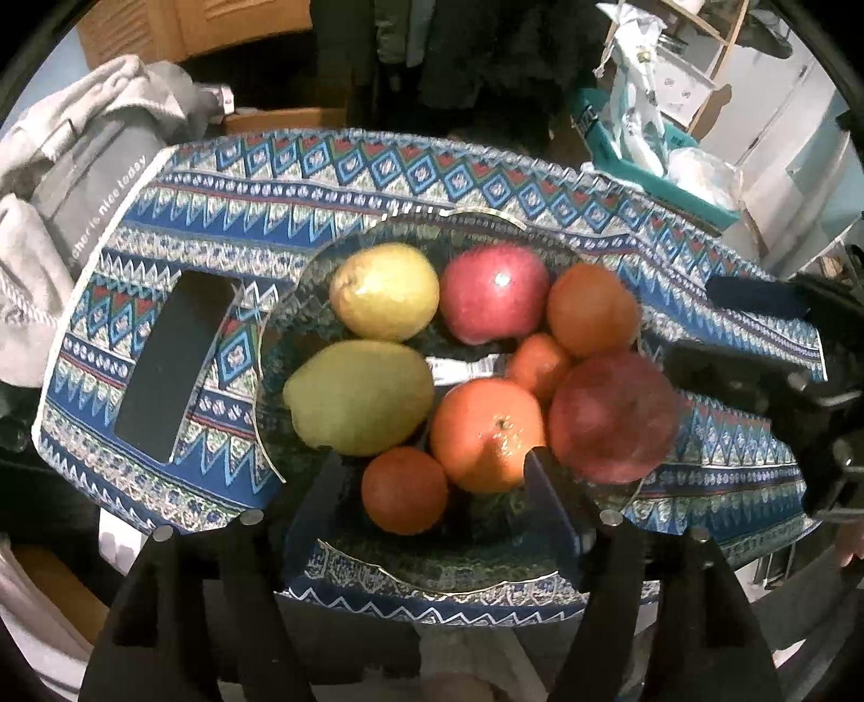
(1) If the arm adds an item to the right end of the row formed by the small orange at x=405, y=488 and the black phone, which one does it go next to, the black phone or the small orange at x=405, y=488?
[1] the small orange
[2] the black phone
Solution: 1
(2) Suppose the black phone and the small orange at x=405, y=488 switched positions. On which side of the small orange at x=405, y=488 would the black phone then be, left or right?
[1] right
[2] left
Solution: 1
